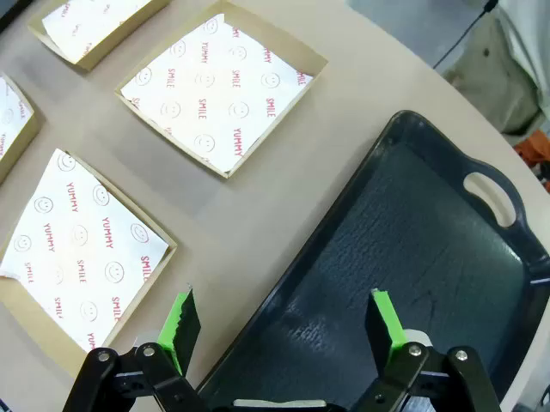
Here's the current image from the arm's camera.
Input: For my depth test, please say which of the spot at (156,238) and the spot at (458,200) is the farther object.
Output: the spot at (458,200)
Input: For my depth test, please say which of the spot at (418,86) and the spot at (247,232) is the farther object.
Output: the spot at (418,86)
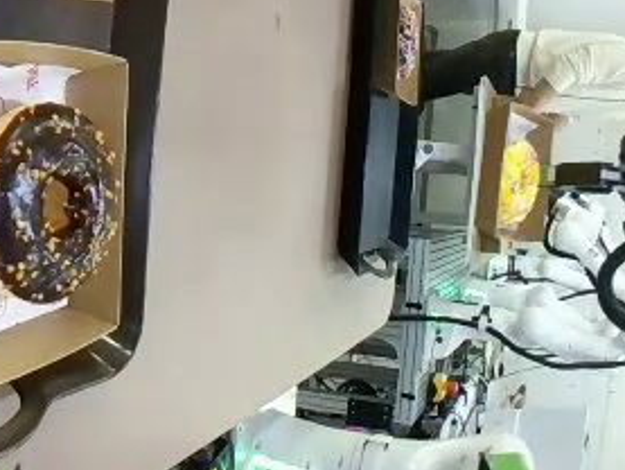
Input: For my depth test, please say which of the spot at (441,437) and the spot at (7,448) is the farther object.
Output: the spot at (441,437)
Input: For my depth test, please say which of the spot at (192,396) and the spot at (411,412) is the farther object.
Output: the spot at (411,412)
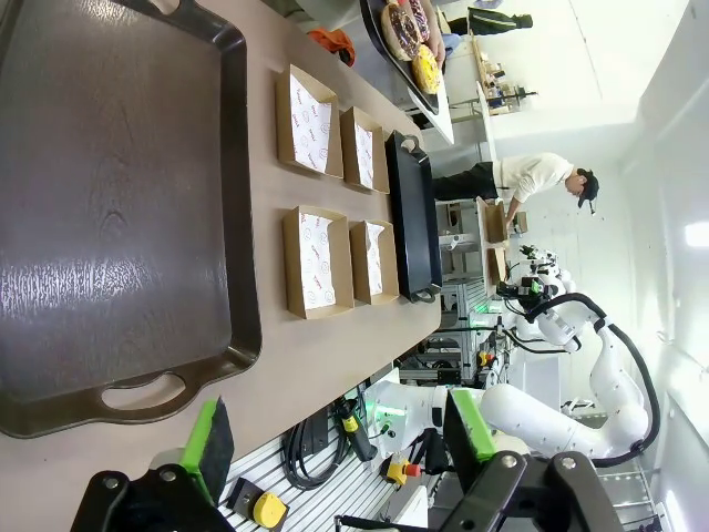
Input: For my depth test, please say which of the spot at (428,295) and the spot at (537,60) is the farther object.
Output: the spot at (537,60)
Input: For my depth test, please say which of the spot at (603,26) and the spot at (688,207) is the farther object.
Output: the spot at (603,26)
